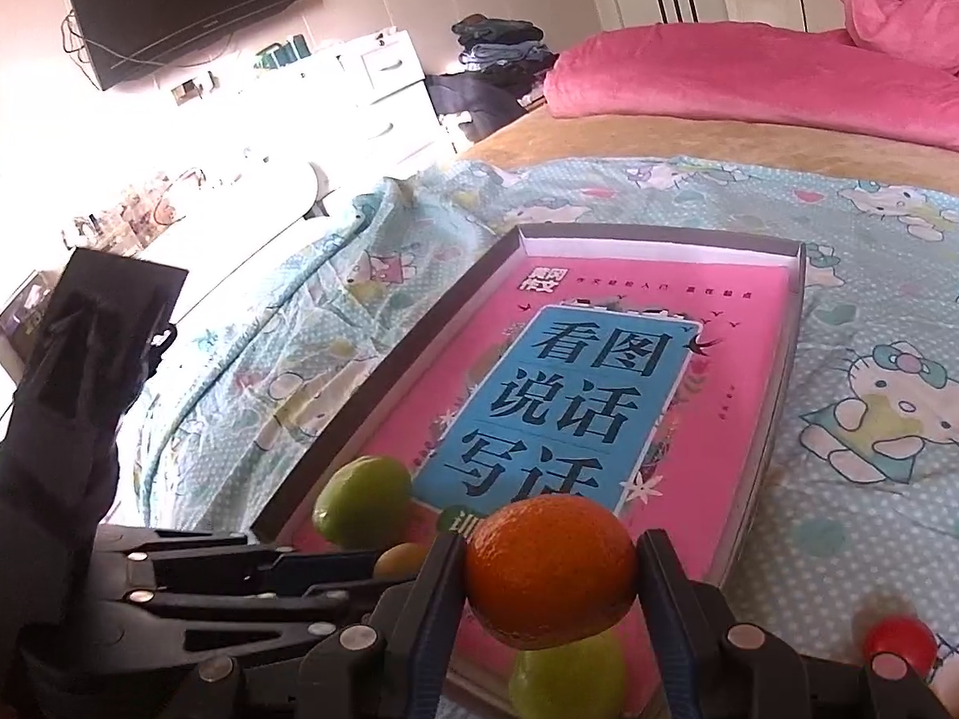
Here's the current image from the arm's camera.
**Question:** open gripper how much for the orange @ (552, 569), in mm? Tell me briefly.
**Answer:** About 39 mm across.

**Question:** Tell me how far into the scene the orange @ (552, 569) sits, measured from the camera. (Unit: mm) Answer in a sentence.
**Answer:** That's 101 mm.

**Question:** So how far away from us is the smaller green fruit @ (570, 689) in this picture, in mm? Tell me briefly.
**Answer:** 135 mm.

